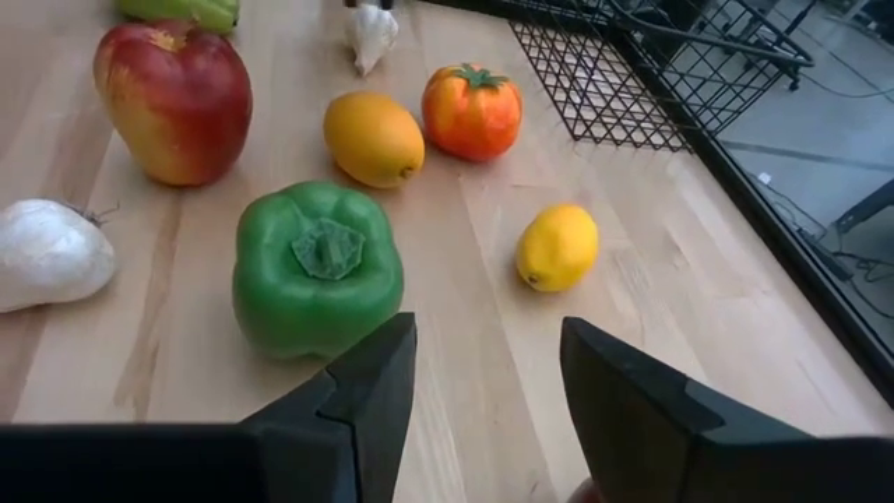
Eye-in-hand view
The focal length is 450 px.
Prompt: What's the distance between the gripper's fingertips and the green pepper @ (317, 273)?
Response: About 10.0 centimeters from the green pepper @ (317, 273).

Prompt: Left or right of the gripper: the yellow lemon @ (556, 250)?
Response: It's right for the yellow lemon @ (556, 250).

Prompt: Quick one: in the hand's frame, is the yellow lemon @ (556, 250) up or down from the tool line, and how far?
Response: Shift 4.2 centimeters down.

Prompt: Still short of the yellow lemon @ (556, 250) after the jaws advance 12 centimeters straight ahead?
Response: Yep

